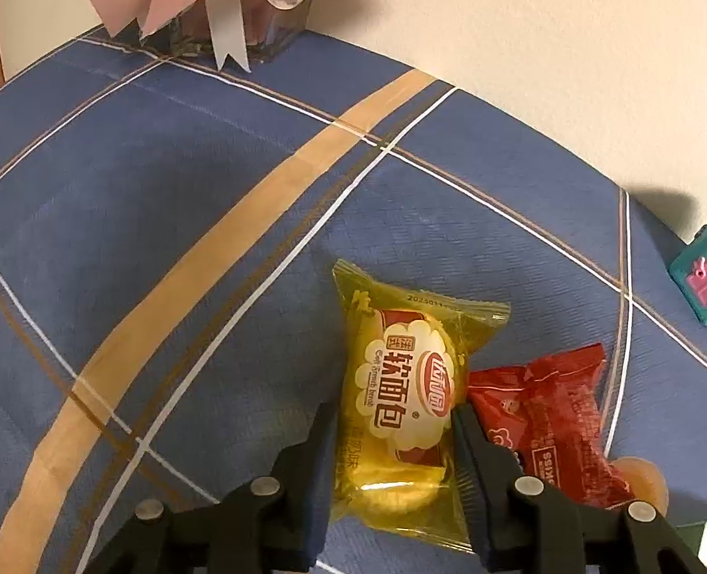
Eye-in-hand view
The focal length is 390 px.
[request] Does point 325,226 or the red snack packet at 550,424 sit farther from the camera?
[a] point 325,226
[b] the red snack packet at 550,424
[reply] [a] point 325,226
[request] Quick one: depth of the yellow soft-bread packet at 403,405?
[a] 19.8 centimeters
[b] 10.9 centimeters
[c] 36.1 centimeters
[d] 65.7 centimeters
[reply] [b] 10.9 centimeters
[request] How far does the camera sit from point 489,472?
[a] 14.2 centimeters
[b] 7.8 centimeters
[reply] [b] 7.8 centimeters
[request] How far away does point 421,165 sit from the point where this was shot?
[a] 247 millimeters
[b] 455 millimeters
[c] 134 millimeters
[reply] [a] 247 millimeters
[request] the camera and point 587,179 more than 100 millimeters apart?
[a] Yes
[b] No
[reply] [a] Yes
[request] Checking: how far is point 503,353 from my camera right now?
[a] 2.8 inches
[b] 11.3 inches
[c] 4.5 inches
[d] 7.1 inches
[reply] [d] 7.1 inches
